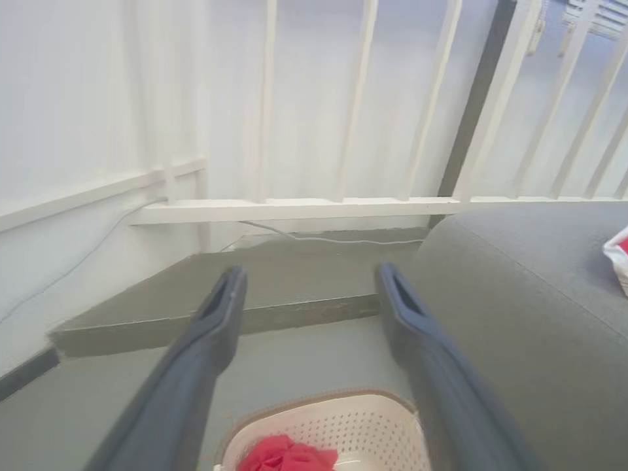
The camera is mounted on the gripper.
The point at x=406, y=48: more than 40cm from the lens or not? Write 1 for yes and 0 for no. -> 1
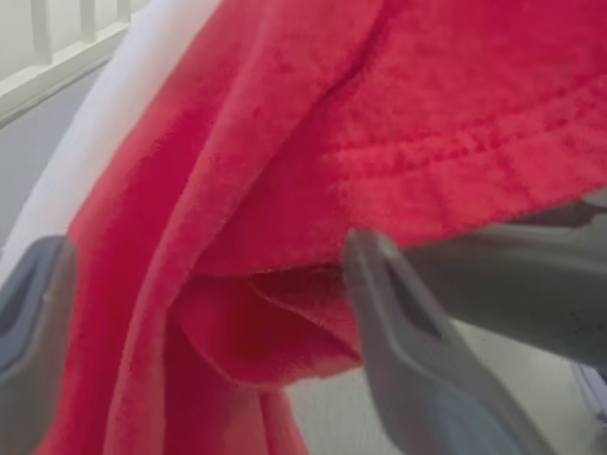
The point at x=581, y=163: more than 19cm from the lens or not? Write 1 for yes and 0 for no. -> 0
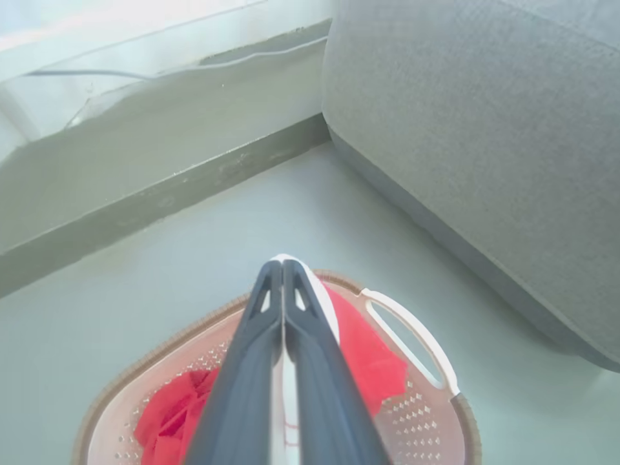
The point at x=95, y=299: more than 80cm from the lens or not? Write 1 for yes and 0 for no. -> 0
